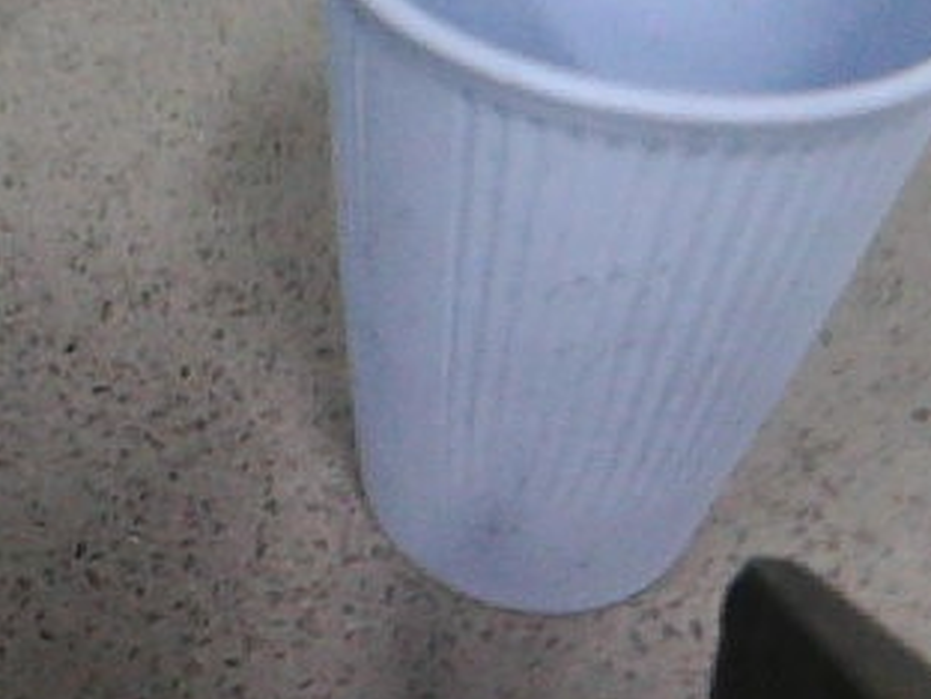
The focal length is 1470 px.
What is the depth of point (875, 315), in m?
0.283
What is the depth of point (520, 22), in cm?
22.3
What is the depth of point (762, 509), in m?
0.246
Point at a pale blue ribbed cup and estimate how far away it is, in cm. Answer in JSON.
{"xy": [660, 22], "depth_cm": 22.3}
